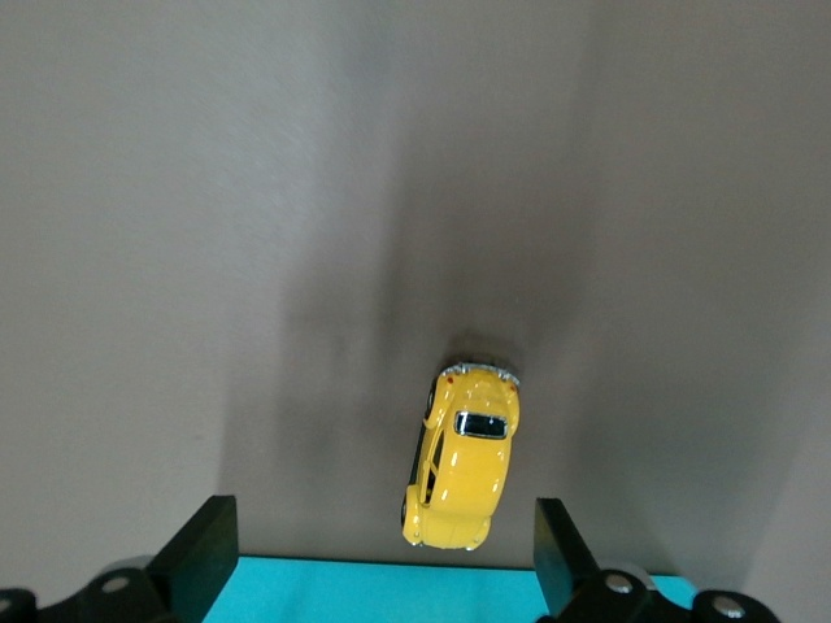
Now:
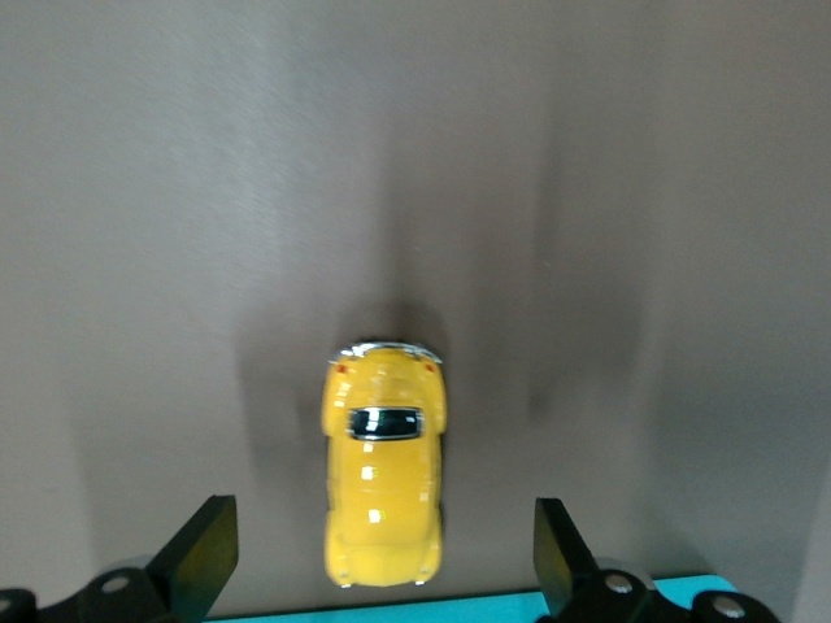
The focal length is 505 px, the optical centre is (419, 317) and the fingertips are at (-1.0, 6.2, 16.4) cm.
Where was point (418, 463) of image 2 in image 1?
[496, 459]
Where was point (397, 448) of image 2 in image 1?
[483, 445]
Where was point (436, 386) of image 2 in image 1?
[515, 402]
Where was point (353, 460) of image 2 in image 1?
[452, 449]
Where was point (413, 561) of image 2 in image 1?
[471, 532]
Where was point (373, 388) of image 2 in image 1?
[474, 398]
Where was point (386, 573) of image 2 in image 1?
[449, 538]
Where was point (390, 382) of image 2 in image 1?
[484, 395]
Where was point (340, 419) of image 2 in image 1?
[445, 417]
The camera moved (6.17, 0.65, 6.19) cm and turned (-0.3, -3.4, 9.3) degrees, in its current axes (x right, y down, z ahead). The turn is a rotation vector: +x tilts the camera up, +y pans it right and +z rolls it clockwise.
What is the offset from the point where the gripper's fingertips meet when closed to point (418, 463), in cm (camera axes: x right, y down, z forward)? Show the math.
Same point in image 1: (496, 459)
Lens distortion: small
Without the rotation = (496, 459) rotated by (0.3, 3.4, -9.3) degrees = (549, 441)
Parallax in x = 549 - 418 = 131 px
Pixels from centre = 549 - 419 = 130 px
Depth = (focal length × move right - pixels from centre × move ahead) / parallax = (505 × 6.17 - 130 × 6.19) / 131 = (3115.85 - 804.7) / 131 = 2311.15 / 131 = 17.6 cm
Right of the camera = (x - centre x) × depth / focal length = (418 - 419) × 17.6 / 505 = 0.0 cm
Down from the camera = (y - centre y) × depth / focal length = (463 - 317) × 17.6 / 505 = 5.1 cm
From the fingertips = (right, down, depth) - fingertips = (0.0, 5.1, 17.6) - (-1.0, 6.2, 16.4) = (1.0, -1.1, 1.2) cm
Between the fingers? maybe
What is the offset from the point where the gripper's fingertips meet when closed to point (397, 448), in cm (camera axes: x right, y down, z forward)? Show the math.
Same point in image 1: (483, 445)
Lens distortion: small
Without the rotation = (483, 445) rotated by (0.3, 3.4, -9.3) degrees = (533, 429)
Parallax in x = 533 - 397 = 136 px
Pixels from centre = 533 - 419 = 114 px
Depth = (focal length × move right - pixels from centre × move ahead) / parallax = (505 × 6.17 - 114 × 6.19) / 136 = (3115.85 - 705.66) / 136 = 2410.19 / 136 = 17.7 cm
Right of the camera = (x - centre x) × depth / focal length = (397 - 419) × 17.7 / 505 = -0.8 cm
Down from the camera = (y - centre y) × depth / focal length = (448 - 317) × 17.7 / 505 = 4.6 cm
From the fingertips = (right, down, depth) - fingertips = (-0.8, 4.6, 17.7) - (-1.0, 6.2, 16.4) = (0.2, -1.6, 1.3) cm
Between the fingers? maybe
